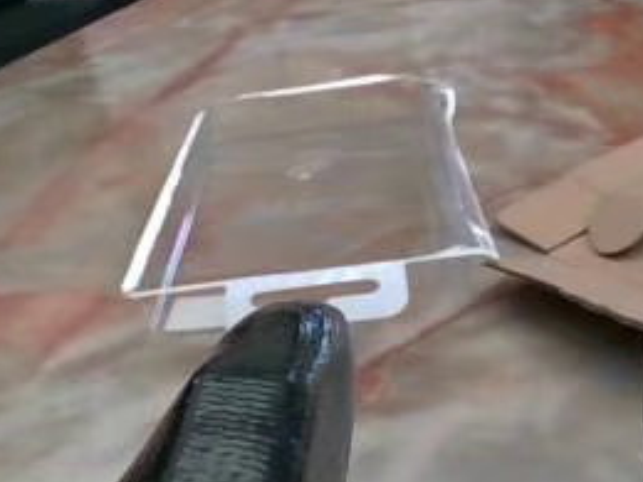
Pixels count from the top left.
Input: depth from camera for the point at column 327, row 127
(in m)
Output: I'd estimate 0.433 m.
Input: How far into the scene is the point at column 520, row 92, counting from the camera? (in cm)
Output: Approximately 44.4 cm.
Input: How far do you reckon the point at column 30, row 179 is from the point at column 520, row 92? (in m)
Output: Roughly 0.217 m in a straight line.
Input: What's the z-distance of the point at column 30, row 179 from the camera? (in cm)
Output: It's roughly 44.7 cm from the lens.
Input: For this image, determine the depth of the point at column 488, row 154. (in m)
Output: The camera is 0.383 m from the point at column 488, row 154.
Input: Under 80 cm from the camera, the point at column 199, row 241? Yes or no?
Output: Yes
